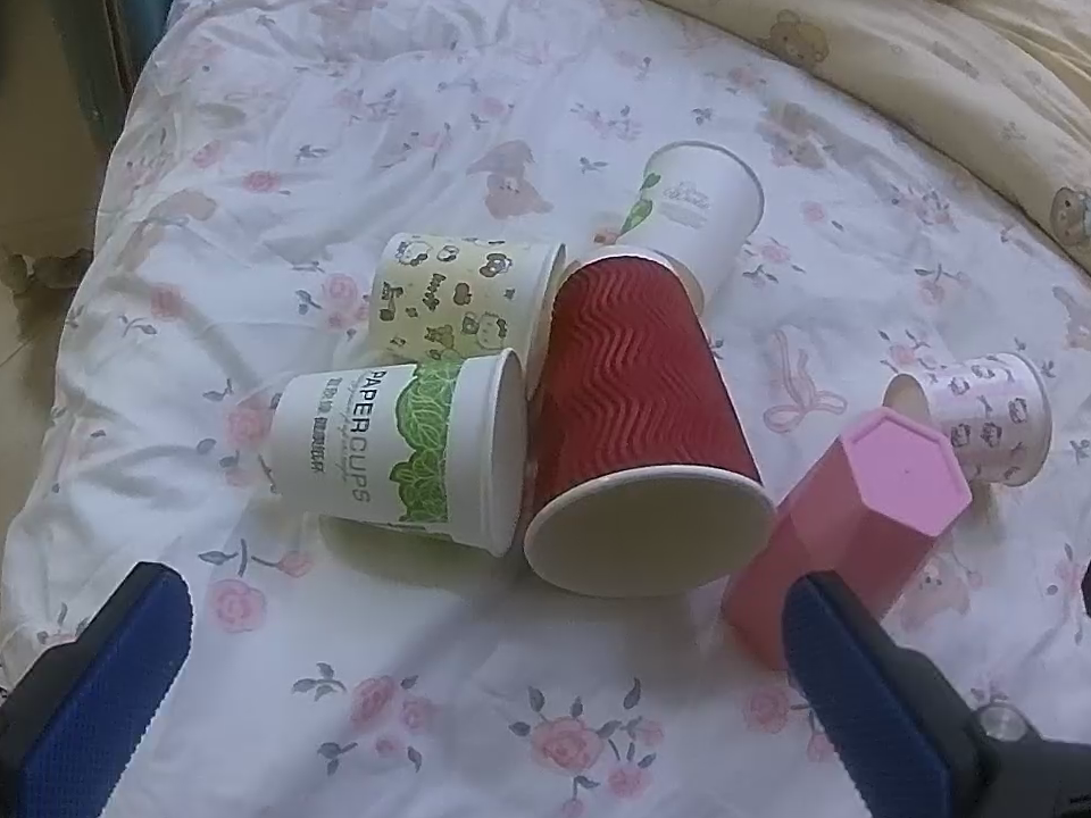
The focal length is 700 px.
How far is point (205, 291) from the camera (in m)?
0.298
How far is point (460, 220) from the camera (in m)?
0.369
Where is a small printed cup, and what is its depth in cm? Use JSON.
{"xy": [419, 445], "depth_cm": 22.0}
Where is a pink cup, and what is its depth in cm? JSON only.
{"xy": [887, 486], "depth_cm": 18.9}
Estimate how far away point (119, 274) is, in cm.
31.1
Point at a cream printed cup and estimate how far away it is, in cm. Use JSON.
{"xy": [444, 297], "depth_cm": 27.2}
